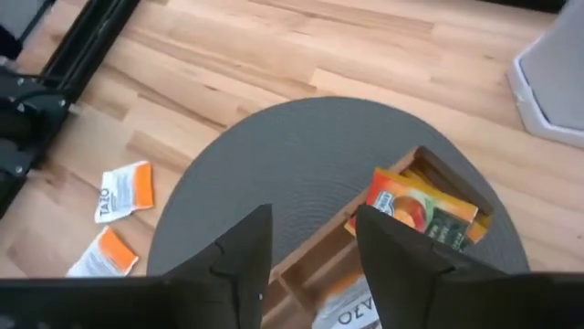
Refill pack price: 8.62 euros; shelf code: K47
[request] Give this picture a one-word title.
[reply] Sachets
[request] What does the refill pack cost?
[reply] 8.62 euros
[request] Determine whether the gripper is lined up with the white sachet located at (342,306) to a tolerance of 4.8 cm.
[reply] no
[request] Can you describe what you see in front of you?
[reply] I see a wood surface with a round dark grey disc on it, and a wooden box with compartments resting on the disc. The box holds colourful packets, and more white and orange ones lie on the wood at the left. My dark gripper fingers reach in from the bottom, and part of a pale grey object shows at the top right.
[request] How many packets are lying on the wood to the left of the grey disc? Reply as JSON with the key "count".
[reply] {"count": 2}
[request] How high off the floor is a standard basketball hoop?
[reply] A standard basketball hoop is about 3.05 metres (10 feet) off the floor.
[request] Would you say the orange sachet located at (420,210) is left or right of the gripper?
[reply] right
